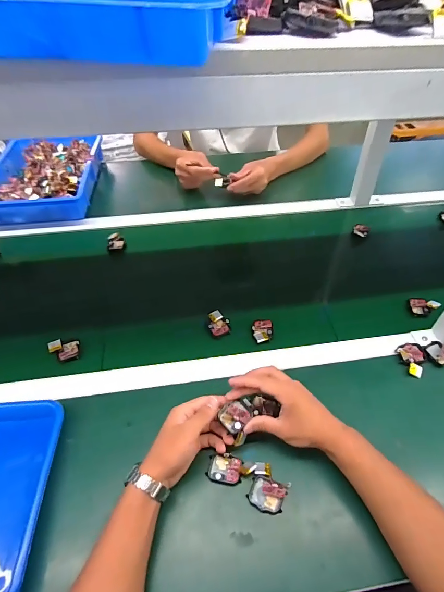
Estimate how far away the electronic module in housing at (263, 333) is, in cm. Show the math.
Edges: (262, 319), (262, 343)
Actual size ~ 4.3 cm
Size in pixels = 343 - 319 = 24 px
Focal length ~ 340 px
Distance from the camera = focal length * actual size / size in pixels = 340 * 4.3 / 24 = 60.9 cm
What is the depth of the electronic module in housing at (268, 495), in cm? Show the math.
Edges: (249, 490), (283, 502)
Actual size ~ 4.8 cm
Size in pixels = sqrt((283 - 249)**2 + (502 - 490)**2) = 36 px
Distance from the camera = focal length * actual size / size in pixels = 340 * 4.8 / 36 = 45.3 cm
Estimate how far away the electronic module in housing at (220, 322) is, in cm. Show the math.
Edges: (217, 310), (217, 338)
Actual size ~ 5.2 cm
Size in pixels = 338 - 310 = 28 px
Distance from the camera = focal length * actual size / size in pixels = 340 * 5.2 / 28 = 63.1 cm
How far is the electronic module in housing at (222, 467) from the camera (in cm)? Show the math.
Edges: (207, 471), (240, 471)
Actual size ~ 4.6 cm
Size in pixels = 240 - 207 = 33 px
Distance from the camera = focal length * actual size / size in pixels = 340 * 4.6 / 33 = 47.4 cm
